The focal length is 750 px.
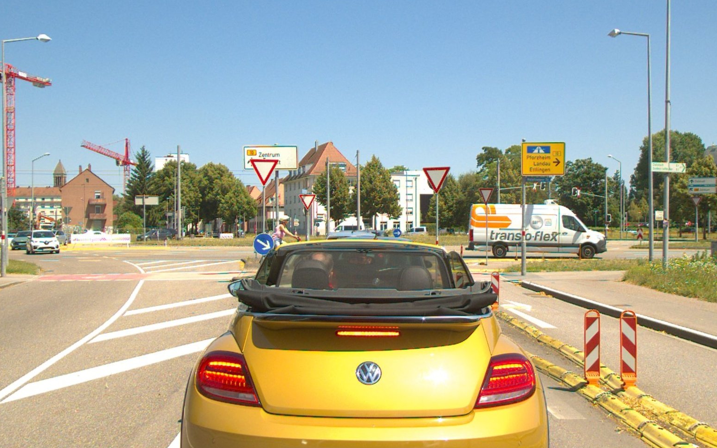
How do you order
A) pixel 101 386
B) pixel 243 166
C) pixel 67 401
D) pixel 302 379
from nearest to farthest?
1. pixel 302 379
2. pixel 67 401
3. pixel 101 386
4. pixel 243 166

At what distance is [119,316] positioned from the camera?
45.5ft

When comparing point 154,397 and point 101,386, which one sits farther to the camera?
point 101,386

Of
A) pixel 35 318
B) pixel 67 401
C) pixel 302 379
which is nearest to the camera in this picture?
pixel 302 379

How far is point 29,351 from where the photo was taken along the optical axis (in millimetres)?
9942

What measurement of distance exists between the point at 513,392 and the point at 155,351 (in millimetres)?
6843

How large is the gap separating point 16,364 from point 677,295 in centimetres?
1309

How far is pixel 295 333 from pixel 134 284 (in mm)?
19871

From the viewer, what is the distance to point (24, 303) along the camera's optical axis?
17392mm

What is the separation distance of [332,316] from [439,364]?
567mm

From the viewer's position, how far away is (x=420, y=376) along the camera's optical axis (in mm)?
3285

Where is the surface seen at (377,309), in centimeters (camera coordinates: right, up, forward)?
(9, -40, 364)

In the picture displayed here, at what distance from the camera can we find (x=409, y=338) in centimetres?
344

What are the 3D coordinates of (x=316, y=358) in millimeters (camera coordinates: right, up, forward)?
(-186, -576, 3362)

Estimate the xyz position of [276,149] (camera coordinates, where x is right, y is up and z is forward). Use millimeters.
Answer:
(-2791, 2423, 25481)

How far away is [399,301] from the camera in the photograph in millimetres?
3732

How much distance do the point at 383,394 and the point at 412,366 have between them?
0.68ft

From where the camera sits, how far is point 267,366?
3.35 m

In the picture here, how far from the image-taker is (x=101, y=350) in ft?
32.2

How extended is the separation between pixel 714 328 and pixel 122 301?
12083 mm

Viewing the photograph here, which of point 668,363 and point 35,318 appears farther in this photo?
point 35,318

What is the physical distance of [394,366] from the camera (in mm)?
3284

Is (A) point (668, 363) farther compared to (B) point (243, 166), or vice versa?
(B) point (243, 166)
